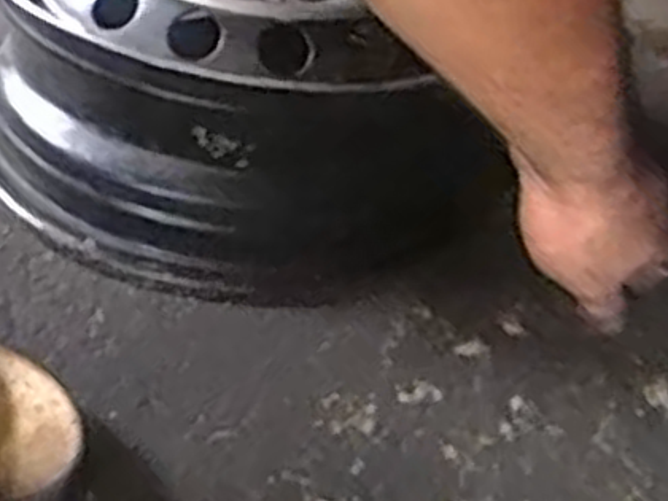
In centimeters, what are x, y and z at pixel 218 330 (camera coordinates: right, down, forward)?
(-6.7, 4.6, 63.7)

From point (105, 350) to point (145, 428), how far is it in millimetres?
62

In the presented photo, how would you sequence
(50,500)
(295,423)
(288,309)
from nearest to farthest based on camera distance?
(50,500) → (295,423) → (288,309)

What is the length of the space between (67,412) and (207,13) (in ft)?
0.796

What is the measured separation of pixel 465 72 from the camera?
1.225 feet

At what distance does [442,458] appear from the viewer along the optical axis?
0.588m

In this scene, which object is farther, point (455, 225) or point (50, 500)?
point (455, 225)

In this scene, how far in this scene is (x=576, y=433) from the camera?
0.629 meters

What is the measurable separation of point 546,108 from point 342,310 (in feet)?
0.954

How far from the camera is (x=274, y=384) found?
0.610 metres

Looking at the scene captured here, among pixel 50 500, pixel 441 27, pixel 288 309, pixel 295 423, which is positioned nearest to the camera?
pixel 441 27

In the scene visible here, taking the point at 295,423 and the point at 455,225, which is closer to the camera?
the point at 295,423

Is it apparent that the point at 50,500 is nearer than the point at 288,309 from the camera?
Yes

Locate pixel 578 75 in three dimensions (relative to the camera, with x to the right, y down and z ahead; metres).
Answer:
(0.080, -0.058, 0.379)

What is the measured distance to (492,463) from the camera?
59.5cm

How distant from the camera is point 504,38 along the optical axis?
35.0cm

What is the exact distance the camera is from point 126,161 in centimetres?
63.2

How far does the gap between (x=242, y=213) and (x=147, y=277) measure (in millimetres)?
69

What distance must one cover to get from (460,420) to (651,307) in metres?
0.183

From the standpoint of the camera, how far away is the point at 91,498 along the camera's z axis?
0.522 metres

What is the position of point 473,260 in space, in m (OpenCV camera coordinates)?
(0.084, 0.006, 0.693)

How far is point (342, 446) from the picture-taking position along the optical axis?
1.910ft

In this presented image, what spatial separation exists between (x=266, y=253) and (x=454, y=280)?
0.118 m
